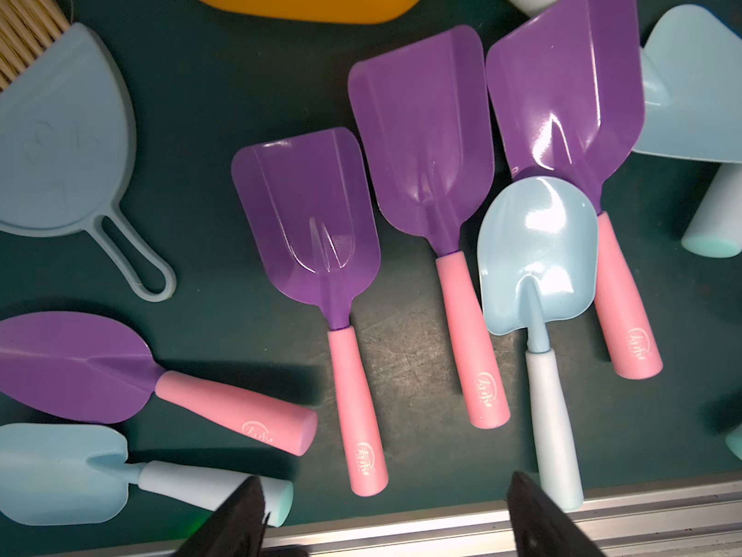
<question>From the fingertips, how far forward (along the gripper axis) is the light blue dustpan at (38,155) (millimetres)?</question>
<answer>121mm more.</answer>
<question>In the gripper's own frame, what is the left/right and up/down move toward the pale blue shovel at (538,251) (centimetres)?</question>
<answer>Move the gripper 9.0cm right and 2.6cm up.</answer>
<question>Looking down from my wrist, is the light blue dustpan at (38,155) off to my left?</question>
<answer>yes</answer>
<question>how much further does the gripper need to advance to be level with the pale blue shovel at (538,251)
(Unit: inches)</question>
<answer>4.5in in the pointing direction.</answer>
